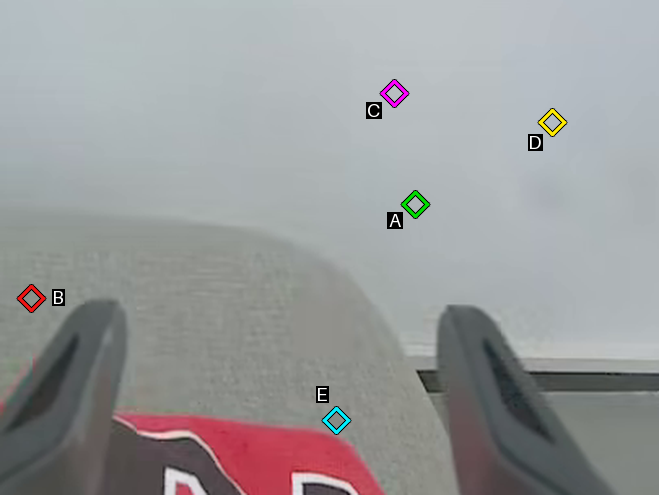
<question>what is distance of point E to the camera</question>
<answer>~14.0 inches</answer>
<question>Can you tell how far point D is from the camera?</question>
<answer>~25.1 inches</answer>
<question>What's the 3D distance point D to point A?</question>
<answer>~4.9 inches</answer>
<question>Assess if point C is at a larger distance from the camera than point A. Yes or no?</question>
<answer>no</answer>
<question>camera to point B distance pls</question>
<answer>~13.5 inches</answer>
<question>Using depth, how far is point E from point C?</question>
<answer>~11.4 inches</answer>
